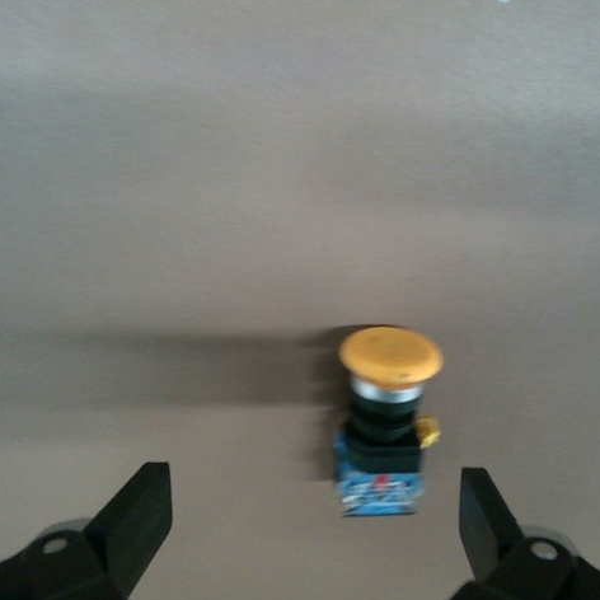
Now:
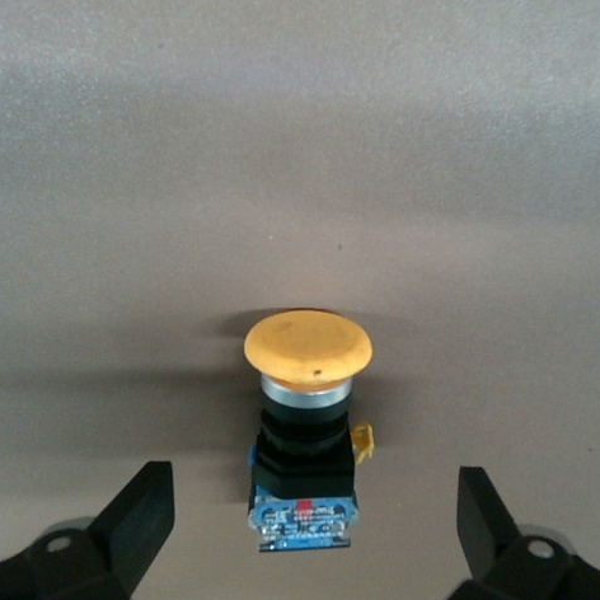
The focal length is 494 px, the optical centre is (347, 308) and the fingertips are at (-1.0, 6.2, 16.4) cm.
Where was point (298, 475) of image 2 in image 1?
[378, 455]
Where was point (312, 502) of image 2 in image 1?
[387, 477]
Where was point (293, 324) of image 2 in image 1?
[378, 338]
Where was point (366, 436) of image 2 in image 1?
[429, 426]
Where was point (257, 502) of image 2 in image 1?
[344, 476]
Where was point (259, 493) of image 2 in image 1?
[346, 469]
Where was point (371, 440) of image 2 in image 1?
[435, 428]
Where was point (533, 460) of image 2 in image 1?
[559, 450]
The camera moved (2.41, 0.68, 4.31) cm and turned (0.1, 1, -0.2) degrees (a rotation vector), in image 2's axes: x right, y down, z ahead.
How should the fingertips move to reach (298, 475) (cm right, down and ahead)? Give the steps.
In image 1: (378, 455)
Lens distortion: small
Without the rotation = (378, 455) rotated by (-0.1, -1, 0.2) degrees = (369, 456)
Shift in x = 369 - 298 = 71 px
Pixels from centre = 369 - 347 = 22 px
Depth = (focal length * move right - pixels from centre * move ahead) / shift = (494 * 2.41 - 22 * 4.31) / 71 = (1190.54 - 94.82) / 71 = 1095.72 / 71 = 15.4 cm
Right of the camera = (x - centre x) * depth / focal length = (298 - 347) * 15.4 / 494 = -1.5 cm
Down from the camera = (y - centre y) * depth / focal length = (475 - 308) * 15.4 / 494 = 5.2 cm
Offset = (right, down, depth) - fingertips = (-1.5, 5.2, 15.4) - (-1.0, 6.2, 16.4) = (-0.5, -1.0, -1.0) cm
Between the fingers? maybe
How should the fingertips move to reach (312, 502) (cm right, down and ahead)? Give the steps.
In image 1: (387, 477)
Lens distortion: small
Without the rotation = (387, 477) rotated by (-0.1, -1, 0.2) degrees = (378, 478)
Shift in x = 378 - 312 = 66 px
Pixels from centre = 378 - 347 = 31 px
Depth = (focal length * move right - pixels from centre * move ahead) / shift = (494 * 2.41 - 31 * 4.31) / 66 = (1190.54 - 133.61) / 66 = 1056.93 / 66 = 16.0 cm
Right of the camera = (x - centre x) * depth / focal length = (312 - 347) * 16.0 / 494 = -1.1 cm
Down from the camera = (y - centre y) * depth / focal length = (502 - 308) * 16.0 / 494 = 6.3 cm
Offset = (right, down, depth) - fingertips = (-1.1, 6.3, 16.0) - (-1.0, 6.2, 16.4) = (-0.1, 0.1, -0.4) cm
Between the fingers? yes
